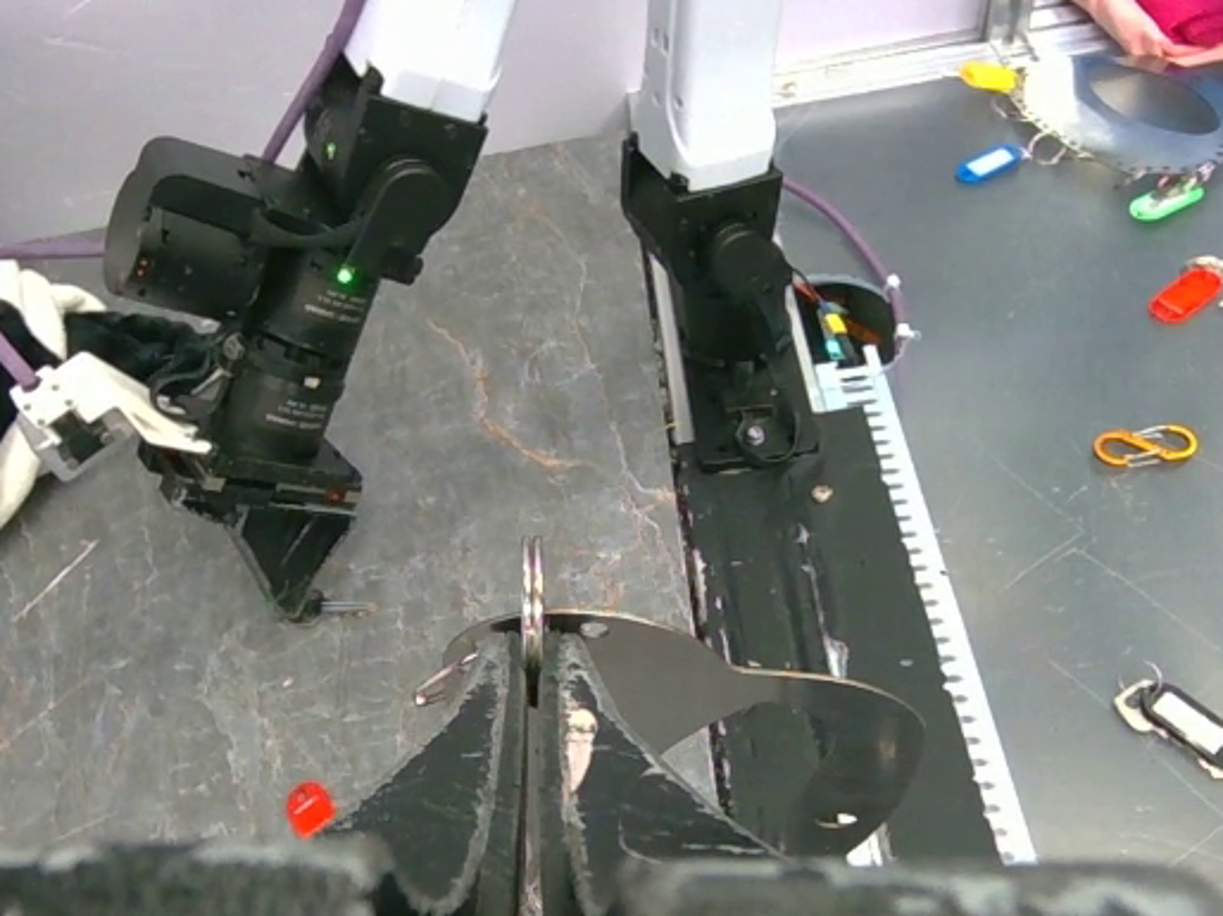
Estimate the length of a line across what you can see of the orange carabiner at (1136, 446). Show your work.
True size ≈ 5.4 cm
Endpoints: (1096, 451), (1197, 439)
Apparent size = √((1197 - 1096)² + (451 - 439)²) = 102 px
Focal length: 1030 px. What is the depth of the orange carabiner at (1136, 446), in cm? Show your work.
Depth = focal length · true size / apparent size = 1030 · 5.4 / 102 = 54.5 cm
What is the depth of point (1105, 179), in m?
0.683
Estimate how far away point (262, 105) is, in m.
0.838
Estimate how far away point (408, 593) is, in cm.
58.7
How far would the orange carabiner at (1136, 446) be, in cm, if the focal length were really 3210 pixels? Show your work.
Depth = focal length · true size / apparent size = 3210 · 5.4 / 102 = 169.9 cm
